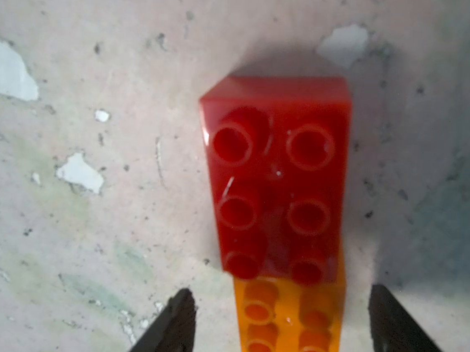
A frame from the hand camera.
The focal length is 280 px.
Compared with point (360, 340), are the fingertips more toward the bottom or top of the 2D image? Top.
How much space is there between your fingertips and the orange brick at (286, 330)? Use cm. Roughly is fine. Approximately 1 cm.
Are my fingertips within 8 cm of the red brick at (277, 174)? Yes.
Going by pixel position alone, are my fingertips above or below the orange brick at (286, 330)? Above.
